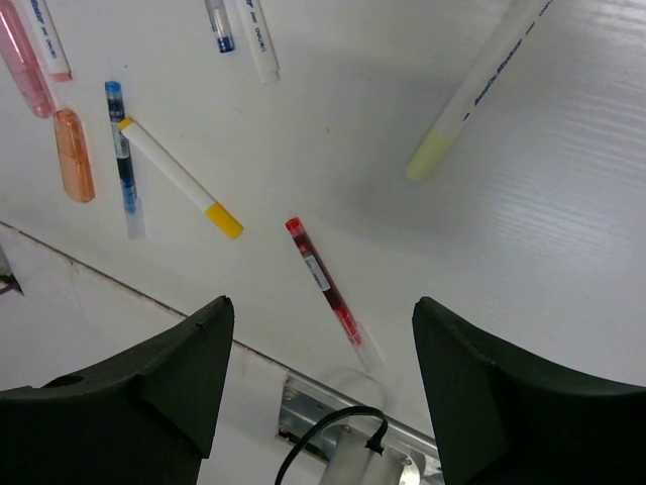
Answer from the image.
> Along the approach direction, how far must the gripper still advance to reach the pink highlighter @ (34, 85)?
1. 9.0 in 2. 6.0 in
1
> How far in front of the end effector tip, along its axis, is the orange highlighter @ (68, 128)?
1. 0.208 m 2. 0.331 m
1
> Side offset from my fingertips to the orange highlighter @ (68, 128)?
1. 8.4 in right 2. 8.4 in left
2
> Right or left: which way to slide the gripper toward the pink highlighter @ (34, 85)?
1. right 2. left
2
